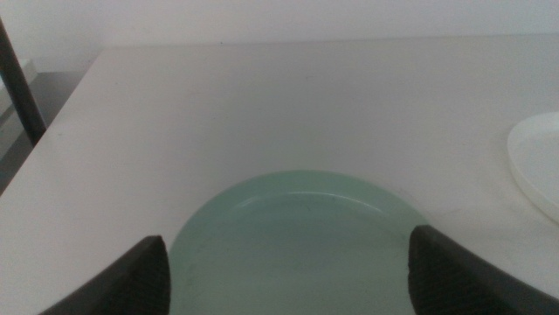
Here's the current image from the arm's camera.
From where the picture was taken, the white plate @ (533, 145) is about 378 mm away.
